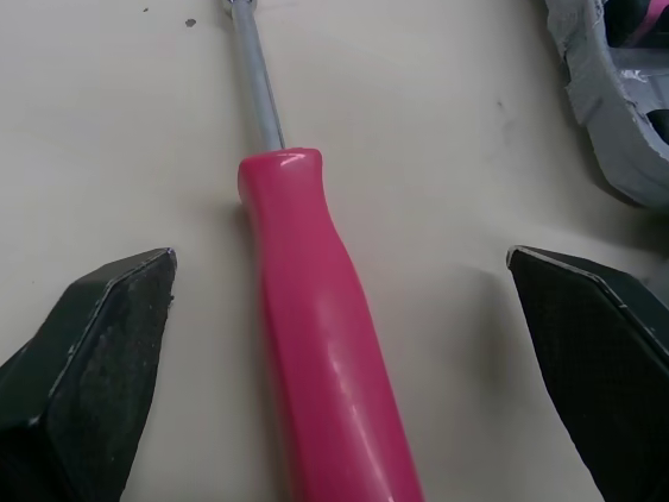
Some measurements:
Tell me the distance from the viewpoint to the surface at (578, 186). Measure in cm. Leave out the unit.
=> 11.5
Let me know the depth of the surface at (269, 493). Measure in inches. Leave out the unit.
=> 3.4
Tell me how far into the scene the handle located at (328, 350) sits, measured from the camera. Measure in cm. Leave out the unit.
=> 8.0
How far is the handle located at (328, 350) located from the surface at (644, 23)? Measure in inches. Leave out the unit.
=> 4.5
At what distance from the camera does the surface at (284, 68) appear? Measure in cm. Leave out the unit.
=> 12.2
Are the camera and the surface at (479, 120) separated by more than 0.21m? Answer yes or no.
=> No.
